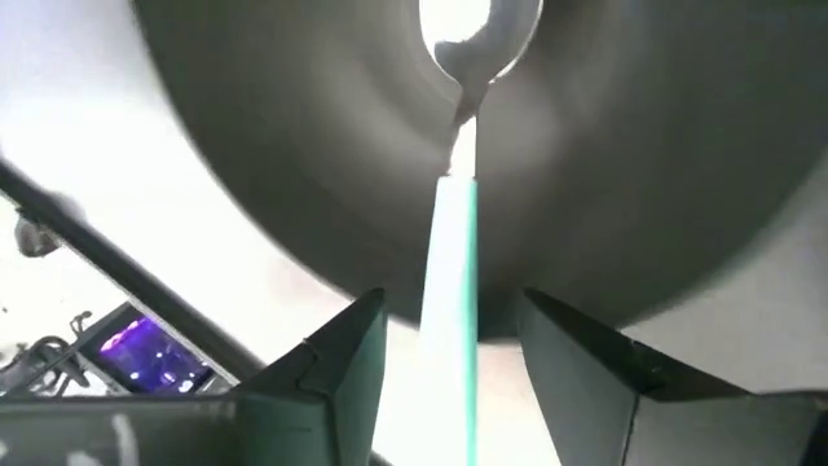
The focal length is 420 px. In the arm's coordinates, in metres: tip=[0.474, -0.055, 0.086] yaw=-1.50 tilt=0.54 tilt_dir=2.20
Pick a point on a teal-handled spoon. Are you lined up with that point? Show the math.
Teal-handled spoon: pixel (456, 260)
Spot straight below the gripper: (455, 310)
Offset right in the picture ≈ -0.003 m
Offset up in the picture ≈ 0.008 m
Picture right, in the arm's axes = (cos(yaw), sin(yaw)) = (cos(-1.50), sin(-1.50)) = (0.071, -0.997)
Picture up, in the arm's axes = (-sin(yaw), cos(yaw)) = (0.997, 0.071)
Move = offset right × picture right + offset up × picture up = -0.003 × (0.071, -0.997) + 0.008 × (0.997, 0.071) = (0.008, 0.004) m
Goal = tip + move = (0.474, -0.055) + (0.008, 0.004) = (0.482, -0.051) m
Distance to move = √(0.008² + 0.004²) = 0.009 m
Lined up (within 0.02 m)? 0.009 < 0.02, so yes
